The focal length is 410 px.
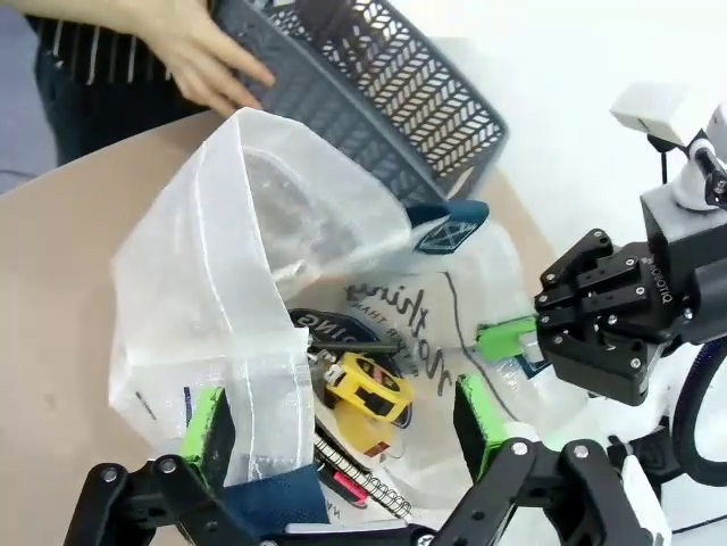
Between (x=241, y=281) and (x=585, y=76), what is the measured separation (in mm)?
944

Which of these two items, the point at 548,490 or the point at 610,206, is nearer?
the point at 548,490

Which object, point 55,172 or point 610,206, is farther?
point 610,206

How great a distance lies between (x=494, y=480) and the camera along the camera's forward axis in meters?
0.09

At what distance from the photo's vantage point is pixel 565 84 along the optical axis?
31.42 inches

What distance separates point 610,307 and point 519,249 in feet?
1.92

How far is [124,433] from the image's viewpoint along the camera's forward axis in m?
0.28

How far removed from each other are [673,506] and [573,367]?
7.270ft

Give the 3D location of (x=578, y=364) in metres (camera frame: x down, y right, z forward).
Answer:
(0.044, 0.111, 0.190)

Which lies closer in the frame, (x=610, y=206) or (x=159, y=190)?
(x=159, y=190)

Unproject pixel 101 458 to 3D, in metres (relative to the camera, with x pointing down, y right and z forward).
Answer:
(0.143, -0.208, 0.259)

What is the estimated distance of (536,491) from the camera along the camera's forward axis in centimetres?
9.2

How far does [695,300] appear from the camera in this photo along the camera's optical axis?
15.5 centimetres

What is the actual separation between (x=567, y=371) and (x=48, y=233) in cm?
41.5

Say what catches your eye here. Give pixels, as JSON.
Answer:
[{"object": "tape measure", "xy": [364, 388]}]

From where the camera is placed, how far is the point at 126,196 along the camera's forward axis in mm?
351

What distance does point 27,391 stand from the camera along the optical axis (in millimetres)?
241

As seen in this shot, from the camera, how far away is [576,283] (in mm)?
220
